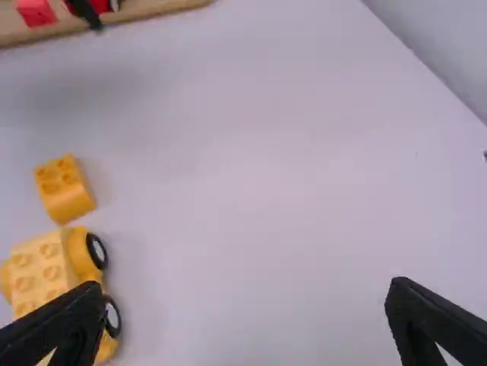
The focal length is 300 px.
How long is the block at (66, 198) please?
5 centimeters.
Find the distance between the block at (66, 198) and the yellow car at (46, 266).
7 centimeters.
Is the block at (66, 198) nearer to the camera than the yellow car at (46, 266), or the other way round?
The yellow car.
